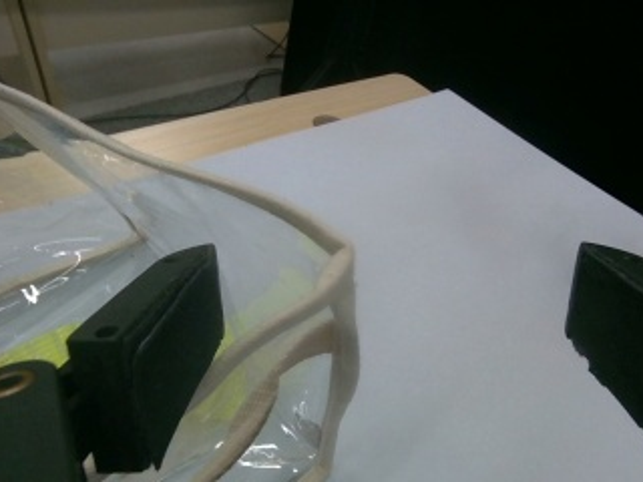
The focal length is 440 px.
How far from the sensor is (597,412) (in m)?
0.35

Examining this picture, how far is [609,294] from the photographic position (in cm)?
8.0

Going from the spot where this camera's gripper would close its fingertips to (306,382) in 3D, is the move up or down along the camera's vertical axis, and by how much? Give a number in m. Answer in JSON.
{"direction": "down", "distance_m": 0.098}

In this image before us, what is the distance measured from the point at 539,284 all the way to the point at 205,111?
1.57 meters

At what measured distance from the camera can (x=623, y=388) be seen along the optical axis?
7.6 cm

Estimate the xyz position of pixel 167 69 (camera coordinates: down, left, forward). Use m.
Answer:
(-0.682, 0.606, 1.770)

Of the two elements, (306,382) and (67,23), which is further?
(67,23)

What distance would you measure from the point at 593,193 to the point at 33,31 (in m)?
1.47

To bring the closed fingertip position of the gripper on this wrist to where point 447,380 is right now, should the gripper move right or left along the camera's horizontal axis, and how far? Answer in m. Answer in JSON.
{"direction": "right", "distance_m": 0.085}

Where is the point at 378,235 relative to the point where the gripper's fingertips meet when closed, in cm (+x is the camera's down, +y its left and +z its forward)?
(-1.3, -4.2, 33.7)

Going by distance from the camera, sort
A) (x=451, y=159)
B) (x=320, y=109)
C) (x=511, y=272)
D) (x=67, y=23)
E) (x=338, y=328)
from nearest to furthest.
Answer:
(x=338, y=328), (x=511, y=272), (x=451, y=159), (x=320, y=109), (x=67, y=23)

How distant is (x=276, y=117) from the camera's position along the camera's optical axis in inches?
23.71

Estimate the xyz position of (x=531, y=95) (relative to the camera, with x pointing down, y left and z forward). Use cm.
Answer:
(-34.4, -49.5, 99.0)

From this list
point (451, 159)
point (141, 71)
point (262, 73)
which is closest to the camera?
point (451, 159)

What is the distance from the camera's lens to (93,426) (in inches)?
2.57

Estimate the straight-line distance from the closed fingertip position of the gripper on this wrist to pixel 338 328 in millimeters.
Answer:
39

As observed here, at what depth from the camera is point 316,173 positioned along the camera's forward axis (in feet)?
1.64

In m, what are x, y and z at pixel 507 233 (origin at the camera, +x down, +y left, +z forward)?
(-0.008, -0.216, 0.491)

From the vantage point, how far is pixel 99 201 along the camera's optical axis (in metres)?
0.41

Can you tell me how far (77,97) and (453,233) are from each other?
154.3 centimetres

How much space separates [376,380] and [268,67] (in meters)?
1.99

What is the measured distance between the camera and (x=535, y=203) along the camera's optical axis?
0.54m

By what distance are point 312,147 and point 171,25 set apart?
1324 mm

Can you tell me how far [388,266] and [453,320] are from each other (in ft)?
0.26

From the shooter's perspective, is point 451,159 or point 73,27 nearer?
point 451,159

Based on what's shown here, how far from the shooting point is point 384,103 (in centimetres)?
69.4

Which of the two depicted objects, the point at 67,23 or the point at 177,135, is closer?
the point at 177,135
